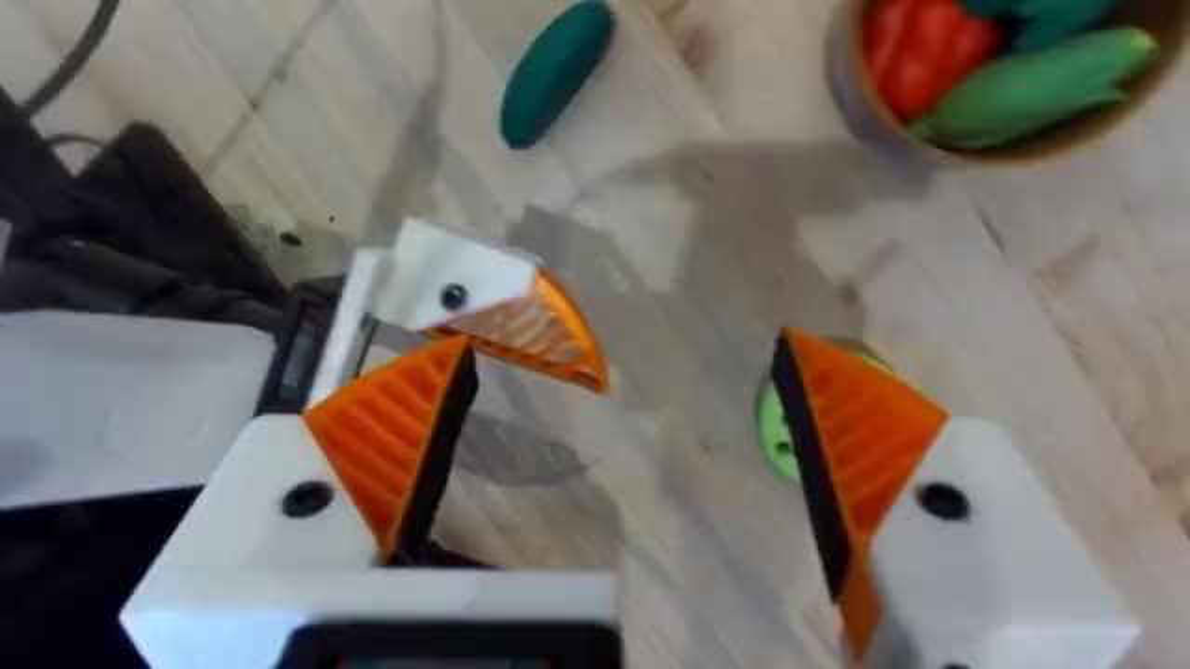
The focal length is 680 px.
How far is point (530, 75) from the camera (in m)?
0.37
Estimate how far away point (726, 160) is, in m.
0.40
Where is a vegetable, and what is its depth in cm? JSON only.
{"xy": [555, 71], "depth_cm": 36.8}
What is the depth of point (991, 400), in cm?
41.0
